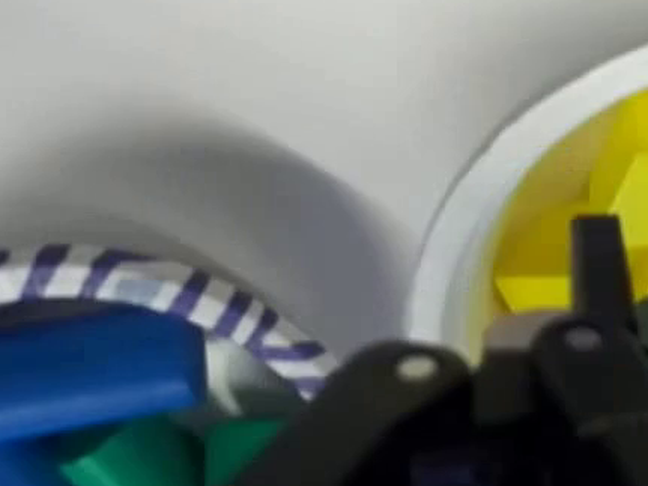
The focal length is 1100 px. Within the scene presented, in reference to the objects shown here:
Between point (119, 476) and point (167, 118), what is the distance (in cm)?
9.6

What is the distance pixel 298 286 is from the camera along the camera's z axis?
32.0 centimetres

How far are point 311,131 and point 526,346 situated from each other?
0.575 ft

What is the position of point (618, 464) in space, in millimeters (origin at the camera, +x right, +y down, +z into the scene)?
(25, 19, 94)

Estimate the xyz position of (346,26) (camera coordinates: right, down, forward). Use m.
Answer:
(0.006, -0.055, 0.281)

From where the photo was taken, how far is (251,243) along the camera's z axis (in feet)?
1.035

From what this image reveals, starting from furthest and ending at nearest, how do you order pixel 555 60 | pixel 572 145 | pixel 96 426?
pixel 96 426 → pixel 555 60 → pixel 572 145

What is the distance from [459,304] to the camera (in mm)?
238

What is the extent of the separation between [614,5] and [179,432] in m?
0.168

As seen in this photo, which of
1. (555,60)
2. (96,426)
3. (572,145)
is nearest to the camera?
(572,145)

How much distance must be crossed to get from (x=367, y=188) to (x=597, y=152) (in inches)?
3.10

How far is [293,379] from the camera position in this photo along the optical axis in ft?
0.932

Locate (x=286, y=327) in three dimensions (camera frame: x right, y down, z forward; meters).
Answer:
(-0.008, 0.020, 0.279)

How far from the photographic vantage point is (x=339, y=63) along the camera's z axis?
0.286m

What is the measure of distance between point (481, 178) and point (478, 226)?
1.2 centimetres

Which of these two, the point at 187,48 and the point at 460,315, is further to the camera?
the point at 187,48

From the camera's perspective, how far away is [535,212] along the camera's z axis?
0.250 meters

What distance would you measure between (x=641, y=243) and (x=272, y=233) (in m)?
0.110

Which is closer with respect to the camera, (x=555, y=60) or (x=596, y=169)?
(x=596, y=169)

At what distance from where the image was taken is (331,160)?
0.984 feet

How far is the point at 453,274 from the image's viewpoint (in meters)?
0.229

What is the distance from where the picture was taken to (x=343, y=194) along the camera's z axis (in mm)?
304
